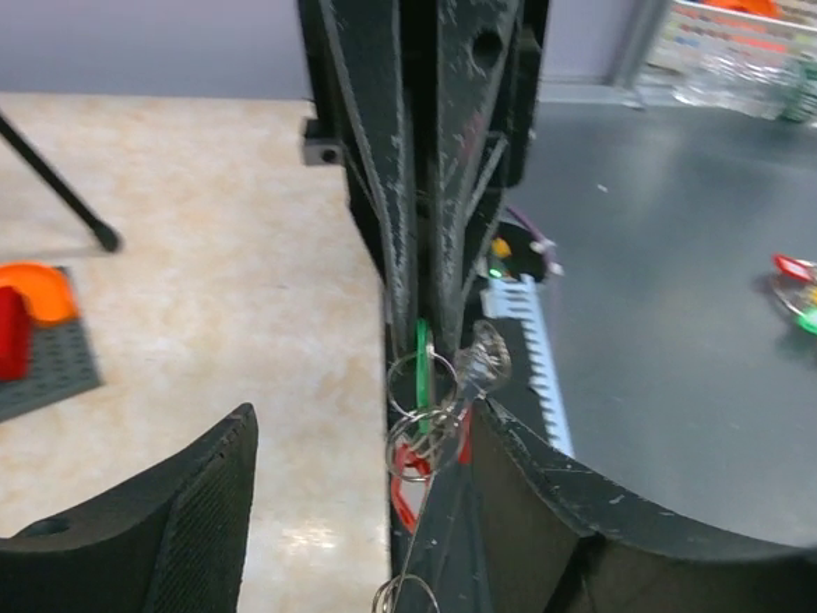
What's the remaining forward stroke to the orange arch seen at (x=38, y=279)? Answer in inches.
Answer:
10.0 inches
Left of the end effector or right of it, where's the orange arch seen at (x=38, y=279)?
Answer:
left
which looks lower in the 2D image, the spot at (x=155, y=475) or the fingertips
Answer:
the spot at (x=155, y=475)
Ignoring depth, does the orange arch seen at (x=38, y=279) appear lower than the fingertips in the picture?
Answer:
no
